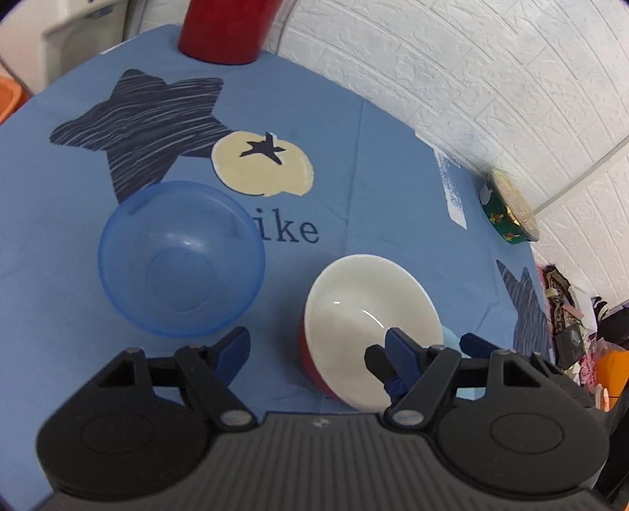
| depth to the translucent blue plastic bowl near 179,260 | 19.1 centimetres |
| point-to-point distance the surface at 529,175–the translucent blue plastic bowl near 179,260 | 65.4 centimetres |
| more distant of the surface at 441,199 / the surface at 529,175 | the surface at 529,175 |
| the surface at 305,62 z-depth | 42.3 centimetres |
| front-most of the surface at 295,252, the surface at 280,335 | the surface at 280,335 |
